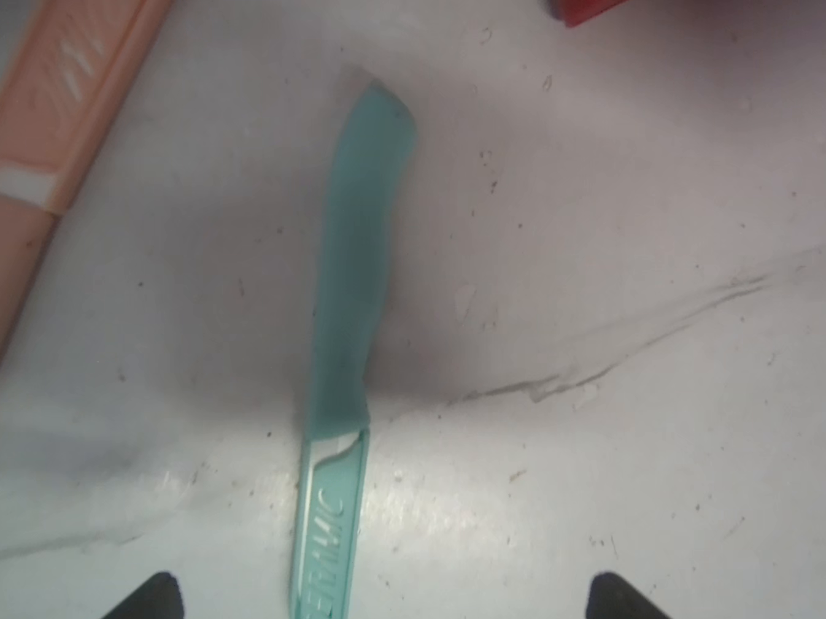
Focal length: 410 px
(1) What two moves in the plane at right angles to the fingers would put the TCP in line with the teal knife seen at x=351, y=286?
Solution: It needs 0.4 inches to the left and 2.1 inches up.
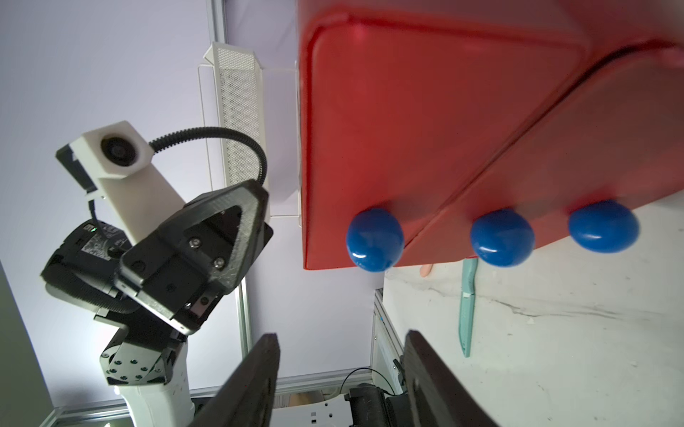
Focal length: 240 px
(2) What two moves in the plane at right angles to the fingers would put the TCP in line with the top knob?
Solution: It needs 0.7 inches to the right and 1.0 inches up.
